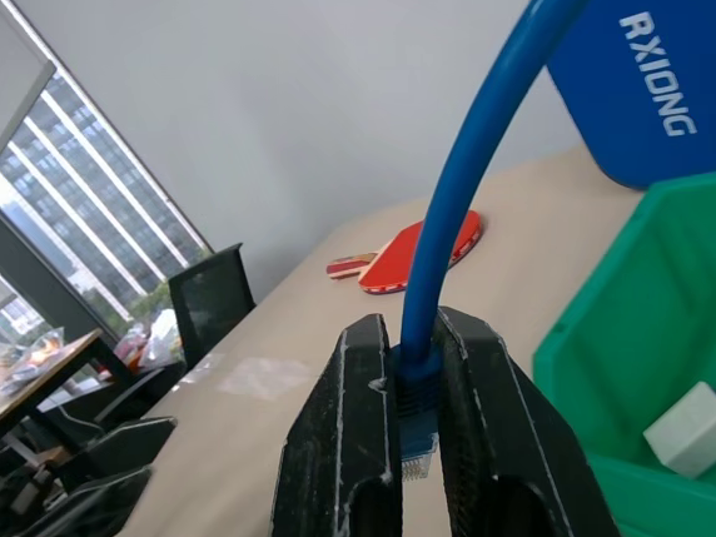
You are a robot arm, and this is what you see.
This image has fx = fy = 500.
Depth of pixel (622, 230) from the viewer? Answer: 24.3 cm
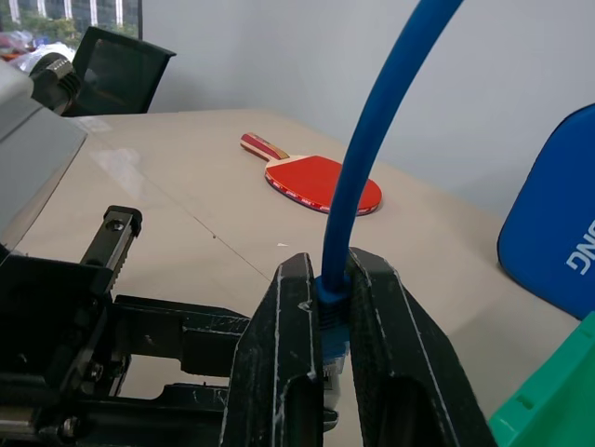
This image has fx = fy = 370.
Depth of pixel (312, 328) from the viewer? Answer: 6.5 cm
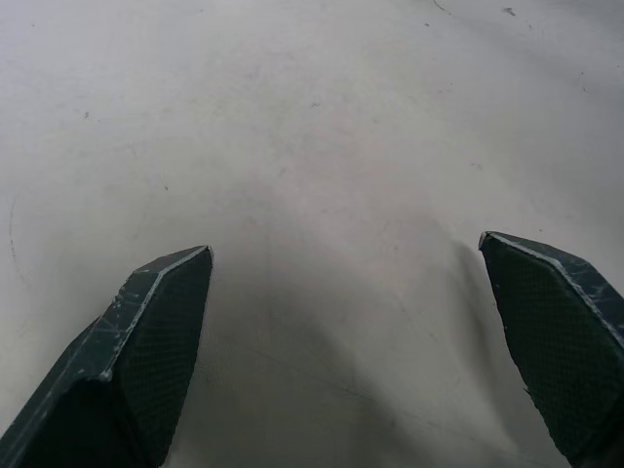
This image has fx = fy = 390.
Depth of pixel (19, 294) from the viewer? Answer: 9.8 cm
